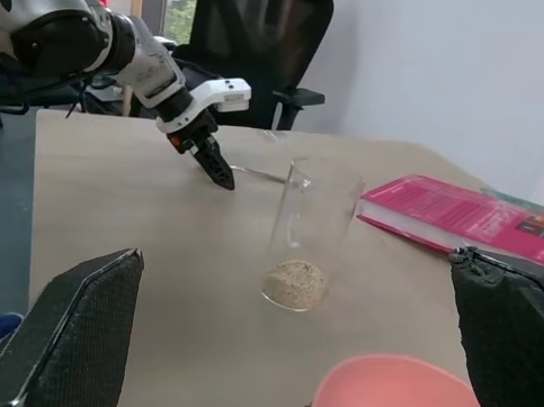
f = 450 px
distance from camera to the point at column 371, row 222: 23.2 in.
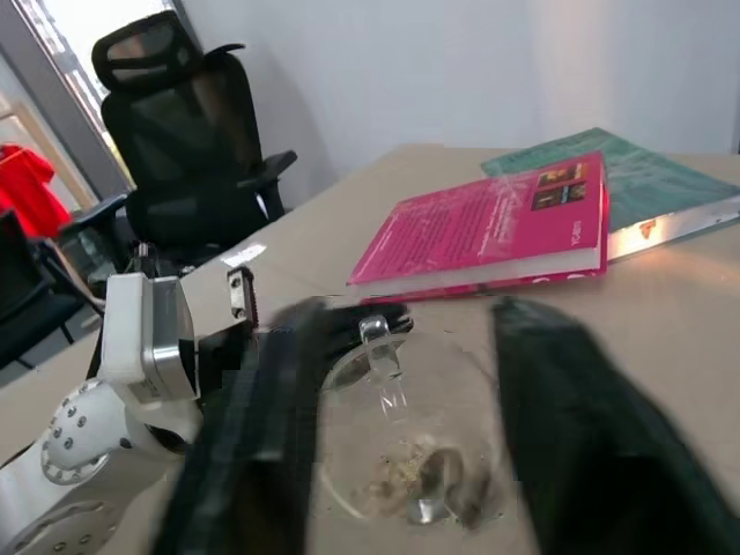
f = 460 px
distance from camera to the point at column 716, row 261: 14.4 in.
